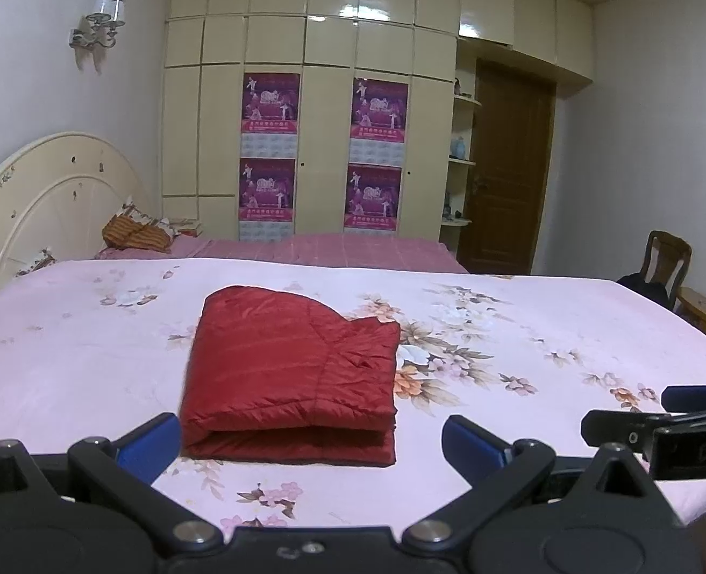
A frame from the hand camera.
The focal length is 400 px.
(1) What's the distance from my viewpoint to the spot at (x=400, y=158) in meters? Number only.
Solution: 2.72
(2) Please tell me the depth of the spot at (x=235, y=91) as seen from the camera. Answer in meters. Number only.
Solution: 2.38
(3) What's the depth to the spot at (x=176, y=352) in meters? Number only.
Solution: 0.52
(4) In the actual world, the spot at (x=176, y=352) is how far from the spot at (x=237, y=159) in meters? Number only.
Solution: 2.31
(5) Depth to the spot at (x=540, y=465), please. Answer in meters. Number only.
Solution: 0.08
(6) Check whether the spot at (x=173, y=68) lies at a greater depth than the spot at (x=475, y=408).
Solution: Yep.
